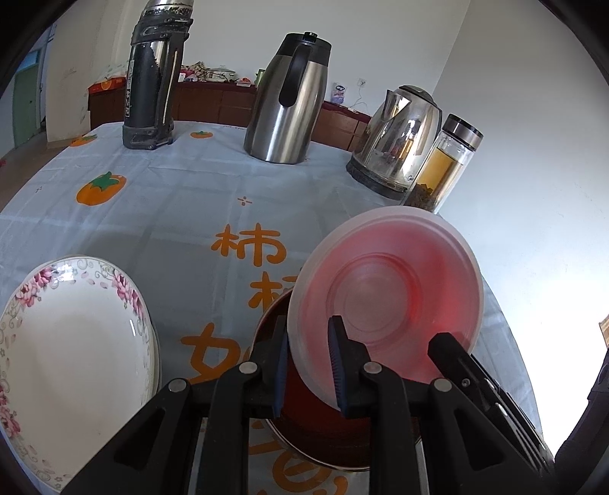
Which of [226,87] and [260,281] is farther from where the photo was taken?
[226,87]

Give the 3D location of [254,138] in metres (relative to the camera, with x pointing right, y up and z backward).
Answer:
(-0.099, 0.233, -0.388)

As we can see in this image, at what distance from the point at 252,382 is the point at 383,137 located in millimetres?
482

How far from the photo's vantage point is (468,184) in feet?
4.902

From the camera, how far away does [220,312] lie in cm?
18.3

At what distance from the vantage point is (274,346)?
92mm

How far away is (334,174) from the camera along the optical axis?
44.8 centimetres

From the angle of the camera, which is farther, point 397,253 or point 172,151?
point 172,151

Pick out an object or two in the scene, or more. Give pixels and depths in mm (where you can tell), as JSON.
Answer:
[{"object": "steel carafe", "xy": [286, 103], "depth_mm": 306}, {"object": "glass tea bottle", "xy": [445, 168]}, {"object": "white floral plate", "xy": [72, 354]}, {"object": "translucent pink plastic bowl", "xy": [385, 301], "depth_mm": 157}, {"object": "electric kettle", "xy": [396, 141], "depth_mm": 403}, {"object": "dark thermos", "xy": [152, 76]}]

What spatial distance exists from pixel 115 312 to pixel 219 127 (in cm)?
53.6

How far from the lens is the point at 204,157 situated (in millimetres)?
356

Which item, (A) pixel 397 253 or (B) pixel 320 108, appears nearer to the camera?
(A) pixel 397 253

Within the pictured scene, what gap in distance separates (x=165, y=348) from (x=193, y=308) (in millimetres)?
44

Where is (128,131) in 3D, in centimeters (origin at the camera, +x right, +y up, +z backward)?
(-34.6, 25.2, -29.9)

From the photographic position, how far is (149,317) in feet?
0.365

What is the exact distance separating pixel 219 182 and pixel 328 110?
1919 mm

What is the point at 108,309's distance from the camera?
0.124m

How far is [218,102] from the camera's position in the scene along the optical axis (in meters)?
1.552
